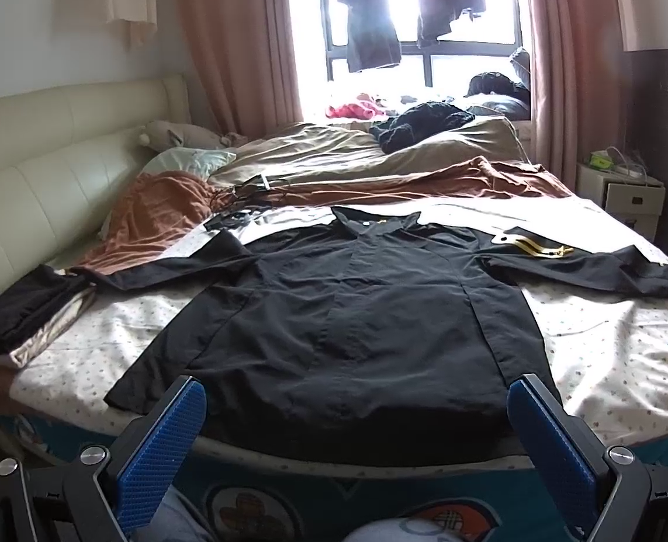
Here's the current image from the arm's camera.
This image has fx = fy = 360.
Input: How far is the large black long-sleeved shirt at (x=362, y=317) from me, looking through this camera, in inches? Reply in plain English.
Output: In this image, the depth of the large black long-sleeved shirt at (x=362, y=317) is roughly 19.6 in.
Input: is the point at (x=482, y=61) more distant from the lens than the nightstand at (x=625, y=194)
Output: Yes
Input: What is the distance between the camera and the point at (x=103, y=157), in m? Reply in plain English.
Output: The point at (x=103, y=157) has a depth from the camera of 1.231 m.
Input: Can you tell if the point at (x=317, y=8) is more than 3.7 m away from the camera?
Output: No
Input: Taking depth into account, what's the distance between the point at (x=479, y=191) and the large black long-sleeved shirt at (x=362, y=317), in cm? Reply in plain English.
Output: Measured in 3D, the distance from the point at (x=479, y=191) to the large black long-sleeved shirt at (x=362, y=317) is 77.7 cm.
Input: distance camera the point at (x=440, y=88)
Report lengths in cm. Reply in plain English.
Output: The point at (x=440, y=88) lies at roughly 243.4 cm from the camera.
